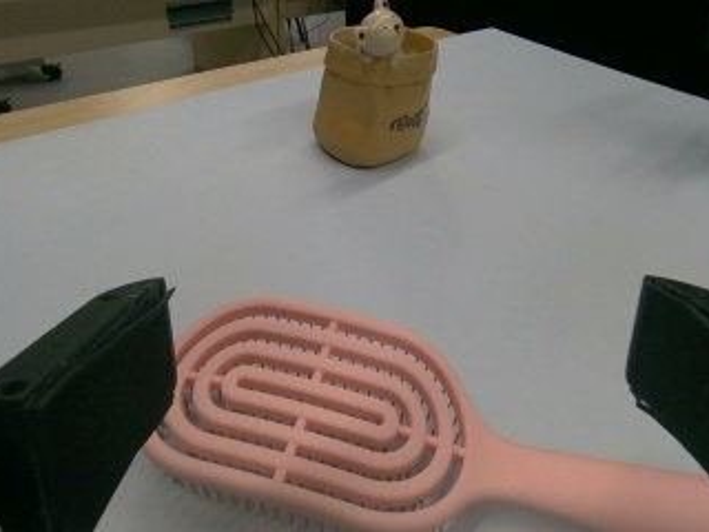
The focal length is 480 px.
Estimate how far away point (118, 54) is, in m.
2.104
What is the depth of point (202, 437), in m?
0.149
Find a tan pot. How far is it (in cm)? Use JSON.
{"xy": [371, 116], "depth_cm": 32.0}
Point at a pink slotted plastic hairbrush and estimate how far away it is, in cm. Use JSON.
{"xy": [322, 426], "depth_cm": 15.5}
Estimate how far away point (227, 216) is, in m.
0.289
